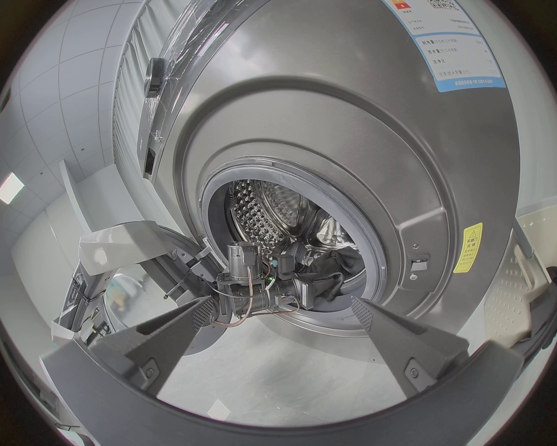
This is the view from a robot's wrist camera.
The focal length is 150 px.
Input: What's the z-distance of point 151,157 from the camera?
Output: roughly 246 millimeters
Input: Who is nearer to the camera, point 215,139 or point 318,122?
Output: point 318,122
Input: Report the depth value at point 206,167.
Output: roughly 192 millimeters
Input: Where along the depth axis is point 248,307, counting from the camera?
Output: roughly 209 millimeters
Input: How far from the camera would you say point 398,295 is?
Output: roughly 143 millimeters
